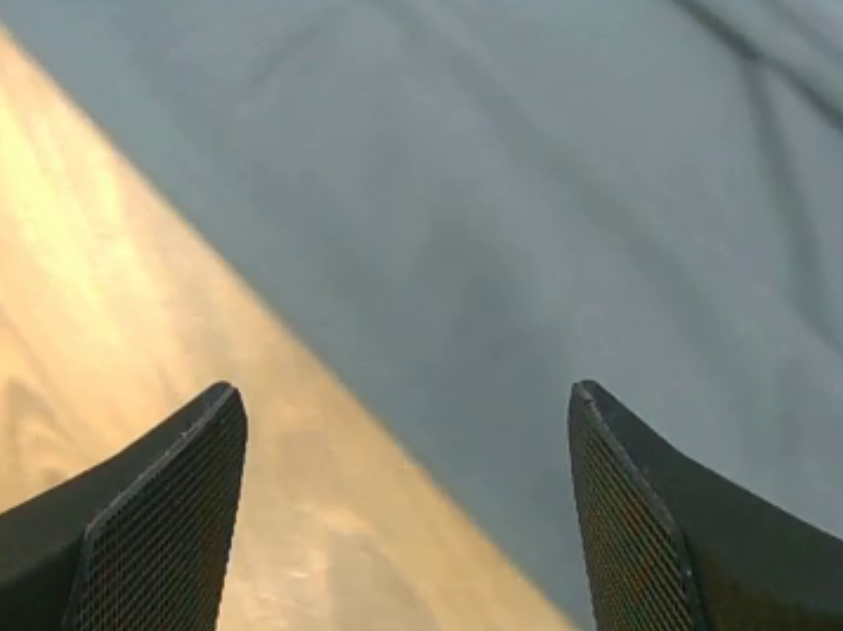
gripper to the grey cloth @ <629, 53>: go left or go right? I'm going with right.
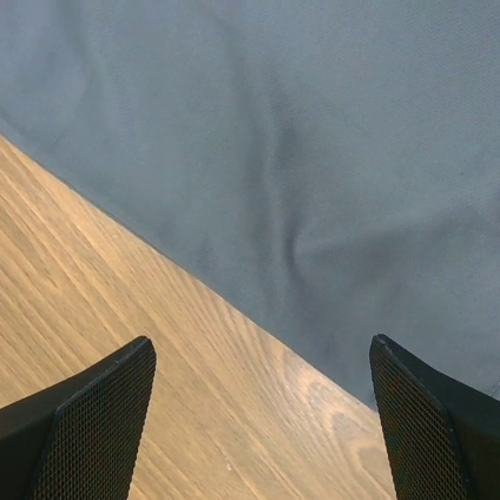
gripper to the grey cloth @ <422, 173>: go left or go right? I'm going with right.
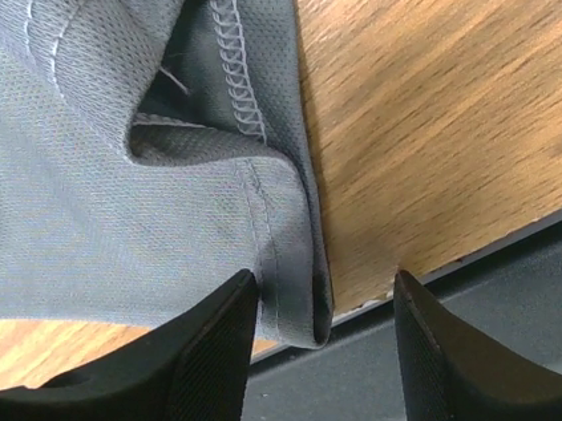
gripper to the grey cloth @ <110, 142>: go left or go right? I'm going with left.
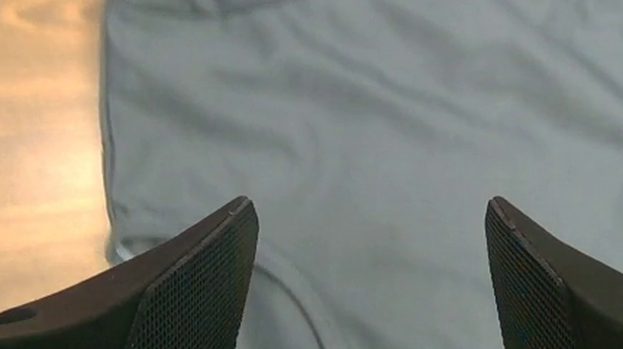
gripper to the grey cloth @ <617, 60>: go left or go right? I'm going with right.
